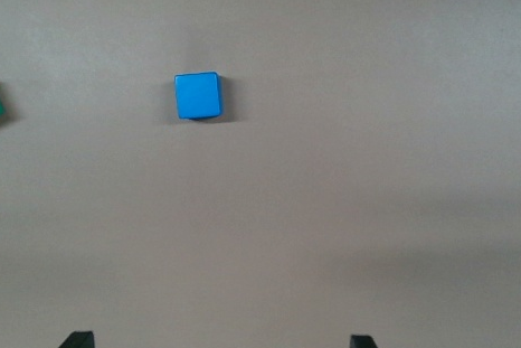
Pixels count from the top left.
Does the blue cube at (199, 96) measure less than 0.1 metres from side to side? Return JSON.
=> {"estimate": true}
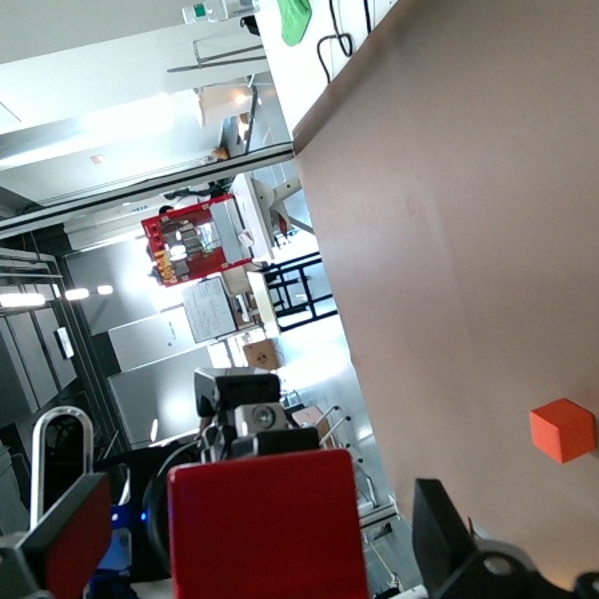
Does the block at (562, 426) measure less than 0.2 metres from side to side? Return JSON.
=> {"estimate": true}
